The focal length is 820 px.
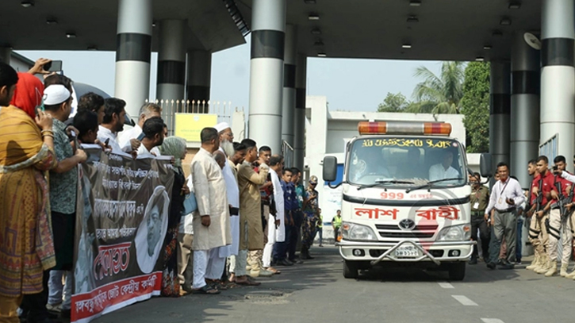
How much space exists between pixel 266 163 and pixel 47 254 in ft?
28.7

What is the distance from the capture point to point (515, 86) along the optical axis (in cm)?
2970

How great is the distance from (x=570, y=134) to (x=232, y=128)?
8.60 metres

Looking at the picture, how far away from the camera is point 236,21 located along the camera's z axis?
29531 millimetres

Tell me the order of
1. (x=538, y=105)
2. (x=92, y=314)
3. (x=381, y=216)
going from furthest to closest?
(x=538, y=105), (x=381, y=216), (x=92, y=314)

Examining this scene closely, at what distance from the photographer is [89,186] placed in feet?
25.7

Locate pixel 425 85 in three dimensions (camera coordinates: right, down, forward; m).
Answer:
(11.52, -6.36, 68.62)

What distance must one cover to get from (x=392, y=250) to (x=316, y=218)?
8.56 meters

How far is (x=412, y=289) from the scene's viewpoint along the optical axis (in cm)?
1209

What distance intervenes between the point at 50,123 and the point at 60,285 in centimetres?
248

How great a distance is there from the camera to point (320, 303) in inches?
397

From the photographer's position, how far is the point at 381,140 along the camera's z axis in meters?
14.2

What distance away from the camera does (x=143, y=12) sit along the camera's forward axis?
21203mm

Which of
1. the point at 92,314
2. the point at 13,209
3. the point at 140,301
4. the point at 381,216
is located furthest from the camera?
the point at 381,216

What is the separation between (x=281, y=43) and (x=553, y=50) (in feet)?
22.7

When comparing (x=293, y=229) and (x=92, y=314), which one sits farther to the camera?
(x=293, y=229)

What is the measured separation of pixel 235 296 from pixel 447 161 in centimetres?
497

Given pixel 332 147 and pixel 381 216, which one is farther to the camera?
pixel 332 147

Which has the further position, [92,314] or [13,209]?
[92,314]

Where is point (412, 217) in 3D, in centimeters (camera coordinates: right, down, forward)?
(197, 88, 1302)

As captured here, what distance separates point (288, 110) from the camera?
1217 inches

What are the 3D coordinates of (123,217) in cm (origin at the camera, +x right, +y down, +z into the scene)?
(-176, 60, 880)

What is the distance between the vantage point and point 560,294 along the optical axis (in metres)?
11.7
